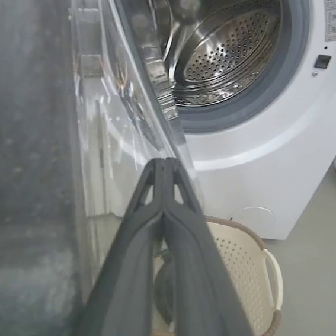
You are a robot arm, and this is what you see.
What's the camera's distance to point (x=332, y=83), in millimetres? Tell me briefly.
The depth of point (x=332, y=83) is 484 mm.
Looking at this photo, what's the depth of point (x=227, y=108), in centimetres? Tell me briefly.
Point (x=227, y=108) lies at roughly 55.3 cm from the camera.
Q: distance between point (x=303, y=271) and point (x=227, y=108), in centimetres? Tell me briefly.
The segment joining point (x=303, y=271) and point (x=227, y=108) has a length of 46.4 cm.
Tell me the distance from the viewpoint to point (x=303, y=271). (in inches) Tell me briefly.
Point (x=303, y=271) lies at roughly 28.5 in from the camera.
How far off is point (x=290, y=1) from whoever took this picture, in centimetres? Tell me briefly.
Seen from the camera, point (x=290, y=1) lies at a depth of 40.8 cm.
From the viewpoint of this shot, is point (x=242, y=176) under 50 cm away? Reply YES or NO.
NO.
